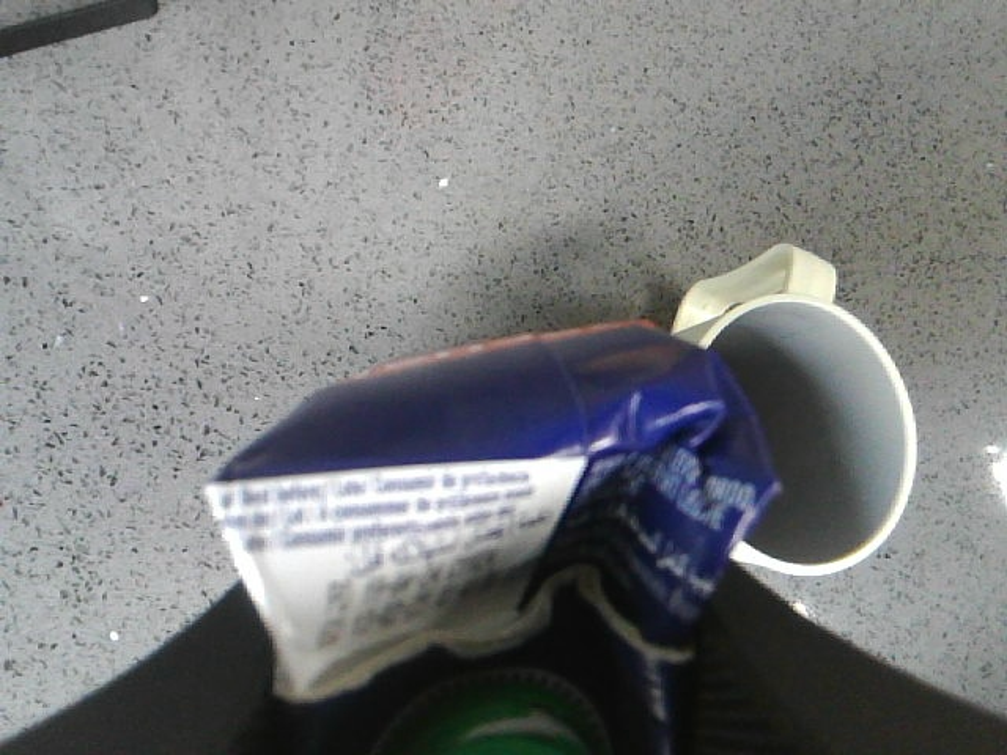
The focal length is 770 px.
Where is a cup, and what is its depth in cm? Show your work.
Pixel: (820, 378)
Edges: (761, 256), (844, 567)
Span in the image = sqrt((844 - 761)^2 + (567 - 256)^2) = 322 px
Actual span ≈ 10.7 cm
Depth = focal length * actual span / span in the image = 770 * 10.7 / 322 = 25.6 cm
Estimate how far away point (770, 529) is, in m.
0.260
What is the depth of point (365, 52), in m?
0.317
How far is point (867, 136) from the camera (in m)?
0.385
